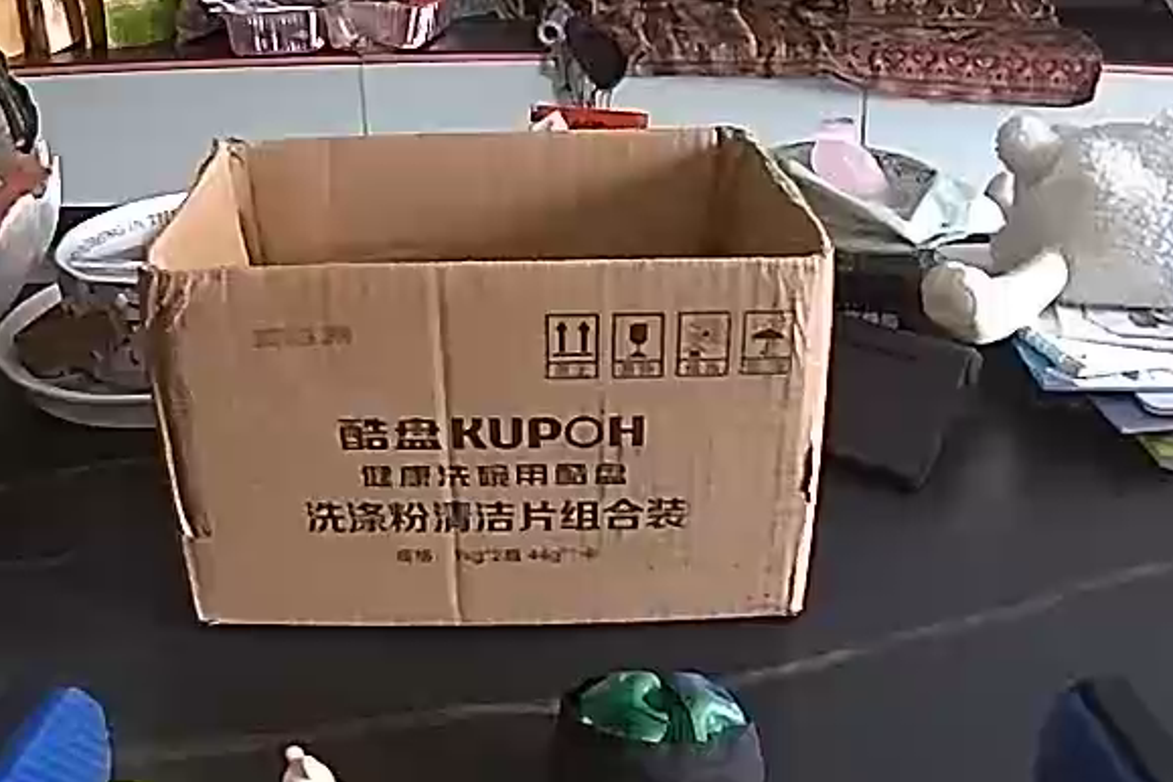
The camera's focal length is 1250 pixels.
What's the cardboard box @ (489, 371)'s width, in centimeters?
23.0 centimeters
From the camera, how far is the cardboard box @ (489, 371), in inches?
16.3 inches, roughly.
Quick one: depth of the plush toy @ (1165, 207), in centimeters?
About 61.0 centimeters from the camera.
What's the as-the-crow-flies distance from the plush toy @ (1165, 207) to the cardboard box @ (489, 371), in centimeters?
Best guess: 40.4 centimeters.
